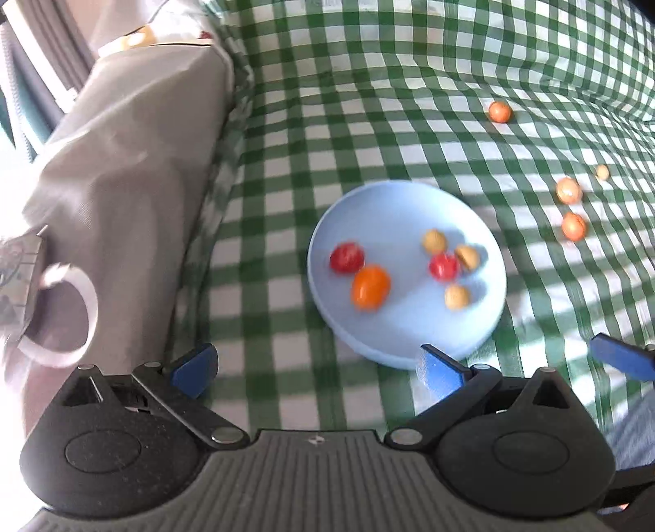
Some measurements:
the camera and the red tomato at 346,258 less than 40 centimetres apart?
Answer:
yes
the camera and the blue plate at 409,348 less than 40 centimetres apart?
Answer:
yes
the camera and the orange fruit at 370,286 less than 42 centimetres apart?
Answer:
yes
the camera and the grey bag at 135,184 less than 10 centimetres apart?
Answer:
no
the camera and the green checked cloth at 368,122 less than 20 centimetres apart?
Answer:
no
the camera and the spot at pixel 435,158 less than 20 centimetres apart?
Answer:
no
